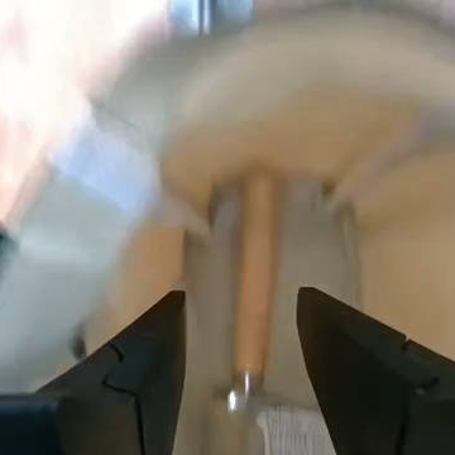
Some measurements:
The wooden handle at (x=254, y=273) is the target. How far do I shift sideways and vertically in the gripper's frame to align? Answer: right 1.6cm, down 3.3cm
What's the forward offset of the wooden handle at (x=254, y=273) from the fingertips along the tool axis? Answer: 8.7cm
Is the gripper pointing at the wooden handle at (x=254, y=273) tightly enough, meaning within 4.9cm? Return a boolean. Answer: true
